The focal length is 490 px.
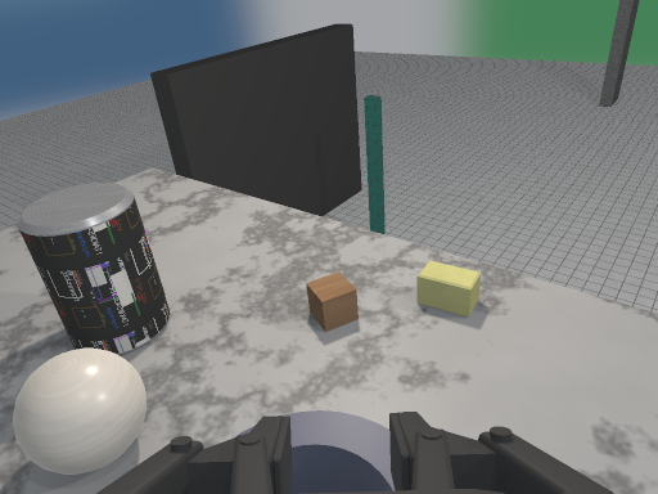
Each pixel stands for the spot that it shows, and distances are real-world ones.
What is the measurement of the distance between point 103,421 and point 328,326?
16.3cm

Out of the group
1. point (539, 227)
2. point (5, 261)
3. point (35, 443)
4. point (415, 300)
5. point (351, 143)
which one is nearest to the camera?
point (35, 443)

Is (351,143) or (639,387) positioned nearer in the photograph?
(639,387)

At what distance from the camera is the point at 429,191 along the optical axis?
2.216 metres

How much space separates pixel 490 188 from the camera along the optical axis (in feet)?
7.175

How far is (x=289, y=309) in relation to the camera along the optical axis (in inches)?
15.50

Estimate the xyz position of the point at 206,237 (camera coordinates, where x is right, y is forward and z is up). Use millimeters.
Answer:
(-126, 508, 10)

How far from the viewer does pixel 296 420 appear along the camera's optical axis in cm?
24.1

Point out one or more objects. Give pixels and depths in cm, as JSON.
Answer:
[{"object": "ball", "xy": [80, 411], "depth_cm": 24.8}, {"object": "can", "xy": [97, 265], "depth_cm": 32.2}, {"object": "block", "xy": [449, 288], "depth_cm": 36.2}, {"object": "cube", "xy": [332, 301], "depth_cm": 35.6}]

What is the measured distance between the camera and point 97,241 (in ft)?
1.037

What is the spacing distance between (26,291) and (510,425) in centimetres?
41.8

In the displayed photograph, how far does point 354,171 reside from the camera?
2184 millimetres

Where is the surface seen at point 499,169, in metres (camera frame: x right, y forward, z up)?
(0.811, 2.357, 0.370)

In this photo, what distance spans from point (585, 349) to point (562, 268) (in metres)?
1.433

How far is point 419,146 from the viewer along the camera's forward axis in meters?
2.710

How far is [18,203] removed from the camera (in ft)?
8.150

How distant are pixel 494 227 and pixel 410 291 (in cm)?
160.5

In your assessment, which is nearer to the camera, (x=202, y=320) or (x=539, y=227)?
(x=202, y=320)
